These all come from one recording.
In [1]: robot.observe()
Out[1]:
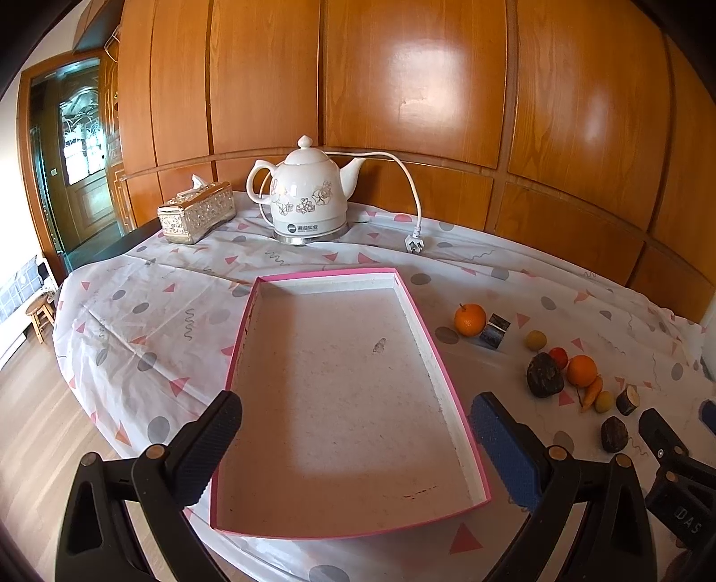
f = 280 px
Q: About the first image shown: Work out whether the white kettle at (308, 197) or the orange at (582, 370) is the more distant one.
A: The white kettle
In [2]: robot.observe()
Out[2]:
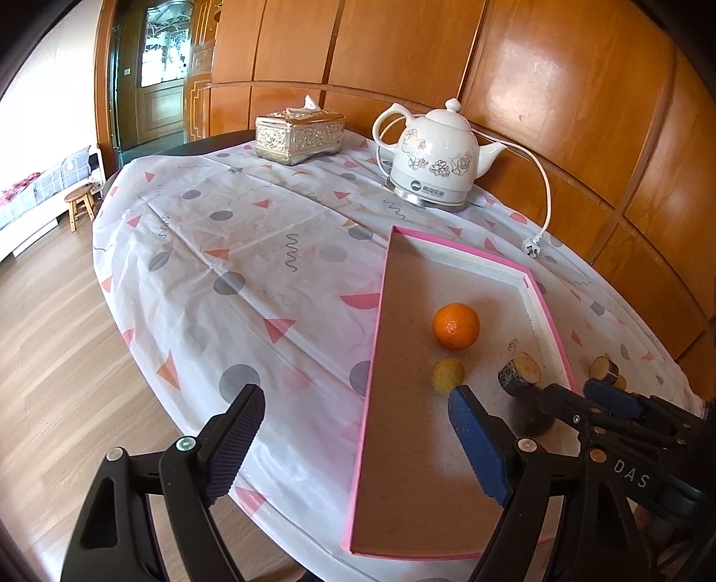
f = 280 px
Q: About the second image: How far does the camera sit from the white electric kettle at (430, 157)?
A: 0.373 metres
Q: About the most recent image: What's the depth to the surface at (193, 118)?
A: 1.651 metres
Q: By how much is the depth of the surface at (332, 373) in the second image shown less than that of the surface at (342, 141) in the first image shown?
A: 0.319 metres
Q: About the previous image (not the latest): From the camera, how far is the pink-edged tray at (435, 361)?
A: 0.245 metres
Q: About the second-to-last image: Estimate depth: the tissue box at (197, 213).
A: 0.510 metres
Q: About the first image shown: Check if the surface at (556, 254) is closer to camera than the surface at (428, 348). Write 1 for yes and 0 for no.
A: 0
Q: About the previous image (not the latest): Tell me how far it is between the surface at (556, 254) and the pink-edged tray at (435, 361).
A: 0.443 metres
